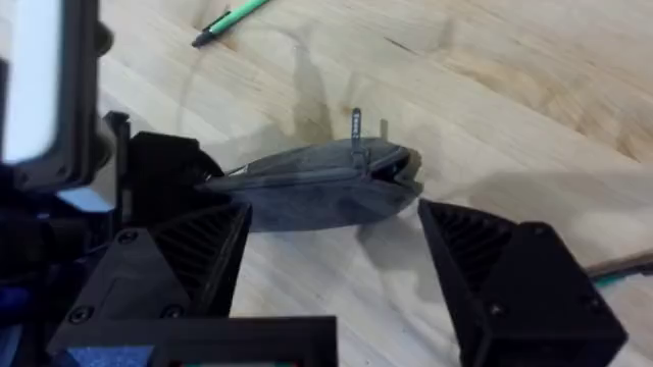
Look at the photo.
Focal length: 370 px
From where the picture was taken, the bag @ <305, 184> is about 32.4 centimeters away.
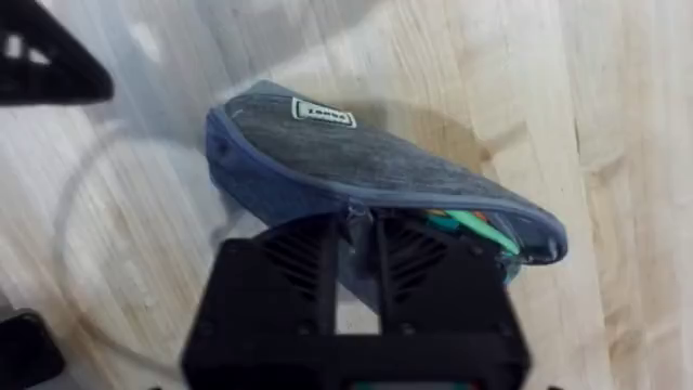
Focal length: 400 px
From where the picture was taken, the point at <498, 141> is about 30.8 centimeters away.
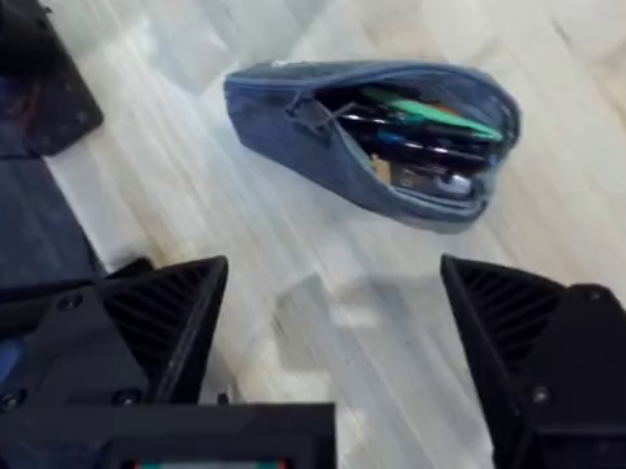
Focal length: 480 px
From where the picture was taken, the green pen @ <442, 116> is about 36.3 centimeters away.
